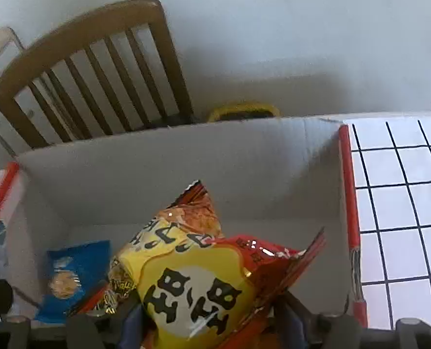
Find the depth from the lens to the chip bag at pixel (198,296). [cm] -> 12.0 cm
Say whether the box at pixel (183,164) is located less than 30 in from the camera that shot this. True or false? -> True
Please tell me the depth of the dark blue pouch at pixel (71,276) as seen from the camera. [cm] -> 27.9 cm
